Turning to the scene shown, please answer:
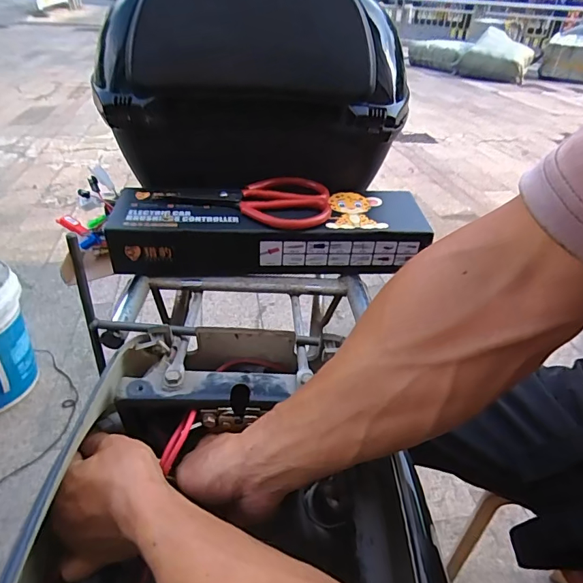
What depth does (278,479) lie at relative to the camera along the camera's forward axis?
12.73 inches

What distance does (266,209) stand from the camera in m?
0.48

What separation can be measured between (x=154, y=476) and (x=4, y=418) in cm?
103.4

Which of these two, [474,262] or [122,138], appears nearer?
[474,262]

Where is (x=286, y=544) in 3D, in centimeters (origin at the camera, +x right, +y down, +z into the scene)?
(-0.5, 27.2, 47.7)

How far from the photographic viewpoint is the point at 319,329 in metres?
0.54

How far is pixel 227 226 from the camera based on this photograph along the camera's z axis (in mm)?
458

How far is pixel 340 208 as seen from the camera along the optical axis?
500 millimetres

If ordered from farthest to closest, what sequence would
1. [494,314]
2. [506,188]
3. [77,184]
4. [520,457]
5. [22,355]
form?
[506,188]
[77,184]
[22,355]
[520,457]
[494,314]

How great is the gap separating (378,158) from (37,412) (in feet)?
3.57

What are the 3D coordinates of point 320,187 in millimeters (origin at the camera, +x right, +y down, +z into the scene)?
(34, -121, 514)

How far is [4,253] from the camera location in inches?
68.51

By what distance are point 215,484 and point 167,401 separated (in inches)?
2.97

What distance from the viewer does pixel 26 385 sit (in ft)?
3.75

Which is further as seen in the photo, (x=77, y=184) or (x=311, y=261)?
(x=77, y=184)

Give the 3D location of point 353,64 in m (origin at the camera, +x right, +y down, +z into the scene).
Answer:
(0.073, -0.268, 0.523)

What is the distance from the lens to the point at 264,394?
364mm

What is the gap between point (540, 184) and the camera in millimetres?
209

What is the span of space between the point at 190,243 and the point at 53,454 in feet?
2.81

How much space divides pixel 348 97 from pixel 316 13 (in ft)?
0.35

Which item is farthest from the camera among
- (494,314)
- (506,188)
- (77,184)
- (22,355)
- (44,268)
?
(506,188)

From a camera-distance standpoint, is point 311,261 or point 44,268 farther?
point 44,268

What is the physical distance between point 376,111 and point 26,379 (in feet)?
3.60
